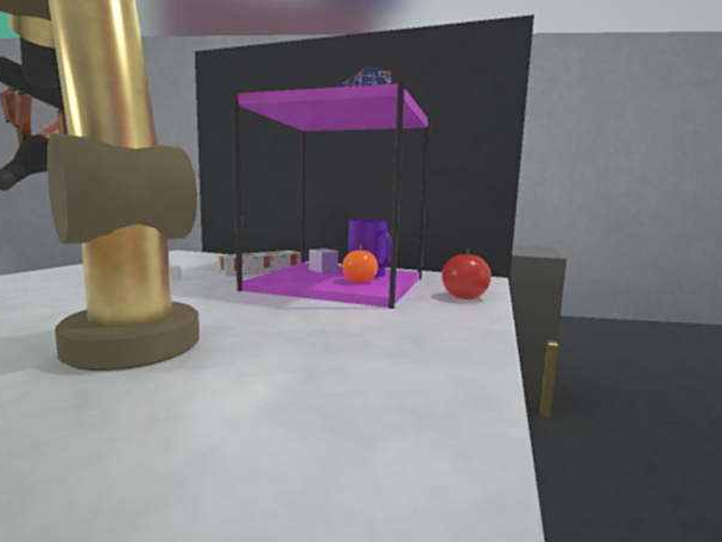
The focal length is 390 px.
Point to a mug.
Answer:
[371,241]

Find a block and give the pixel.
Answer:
[323,260]

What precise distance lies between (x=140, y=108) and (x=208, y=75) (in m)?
0.92

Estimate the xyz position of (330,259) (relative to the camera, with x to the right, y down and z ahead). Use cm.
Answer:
(-6.1, -2.3, 79.8)

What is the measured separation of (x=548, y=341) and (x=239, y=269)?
1.72m

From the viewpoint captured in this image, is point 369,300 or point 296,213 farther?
point 296,213

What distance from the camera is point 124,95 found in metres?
0.38

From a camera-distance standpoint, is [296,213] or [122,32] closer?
[122,32]

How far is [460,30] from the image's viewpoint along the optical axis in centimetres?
93.5

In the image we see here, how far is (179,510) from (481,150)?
94.7 centimetres

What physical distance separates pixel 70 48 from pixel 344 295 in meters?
0.43

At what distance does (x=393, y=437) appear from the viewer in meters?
0.27

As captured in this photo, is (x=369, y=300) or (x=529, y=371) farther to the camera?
(x=529, y=371)

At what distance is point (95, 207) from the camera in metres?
0.34

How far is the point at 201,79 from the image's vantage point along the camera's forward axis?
1.18 m

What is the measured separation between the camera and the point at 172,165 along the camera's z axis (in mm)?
386

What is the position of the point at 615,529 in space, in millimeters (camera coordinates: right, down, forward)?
(828, 841, 1290)

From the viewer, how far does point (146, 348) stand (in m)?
0.37

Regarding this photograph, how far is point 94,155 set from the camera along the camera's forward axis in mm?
344

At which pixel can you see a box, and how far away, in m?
(259, 262), 0.850 m
